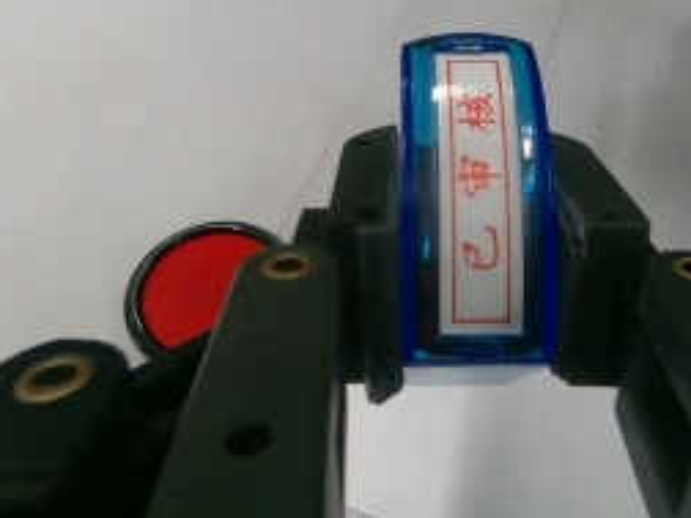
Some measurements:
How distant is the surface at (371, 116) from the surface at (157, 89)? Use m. about 0.11 m
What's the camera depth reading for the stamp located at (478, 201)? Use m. about 0.10 m
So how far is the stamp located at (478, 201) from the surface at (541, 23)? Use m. about 0.31 m
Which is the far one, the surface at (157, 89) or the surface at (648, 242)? the surface at (157, 89)
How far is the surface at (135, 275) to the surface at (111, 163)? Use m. about 0.08 m
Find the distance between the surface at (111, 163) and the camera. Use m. about 0.30 m
